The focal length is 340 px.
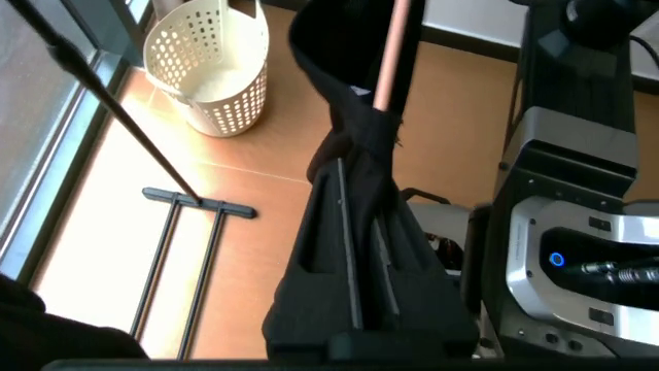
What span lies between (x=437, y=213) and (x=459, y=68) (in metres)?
0.78

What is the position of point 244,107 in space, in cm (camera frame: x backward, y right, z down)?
(-109.0, -26.8, -25.5)

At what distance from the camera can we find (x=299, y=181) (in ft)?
4.08

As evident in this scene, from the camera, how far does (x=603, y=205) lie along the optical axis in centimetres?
41.3

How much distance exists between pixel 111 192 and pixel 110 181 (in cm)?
3.9

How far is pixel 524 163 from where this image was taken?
0.42 m

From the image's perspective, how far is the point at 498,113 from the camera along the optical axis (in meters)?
1.42

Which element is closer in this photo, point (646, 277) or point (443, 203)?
point (646, 277)

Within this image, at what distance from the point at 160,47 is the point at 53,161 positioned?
0.52 m

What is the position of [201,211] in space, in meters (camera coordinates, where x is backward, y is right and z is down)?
(-1.157, -0.435, 0.091)

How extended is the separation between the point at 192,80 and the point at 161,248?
61.2 cm

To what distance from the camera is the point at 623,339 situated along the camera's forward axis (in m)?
0.34

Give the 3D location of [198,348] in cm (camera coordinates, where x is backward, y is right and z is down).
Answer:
(-104.8, -40.7, 51.8)

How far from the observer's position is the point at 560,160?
0.41 metres

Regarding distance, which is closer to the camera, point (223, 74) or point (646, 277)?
point (646, 277)

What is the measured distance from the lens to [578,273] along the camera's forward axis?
0.39m

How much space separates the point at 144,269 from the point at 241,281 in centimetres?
31.7

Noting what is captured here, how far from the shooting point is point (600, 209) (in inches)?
16.13

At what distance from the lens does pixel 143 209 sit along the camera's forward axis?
44.99 inches

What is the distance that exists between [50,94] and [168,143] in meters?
0.37
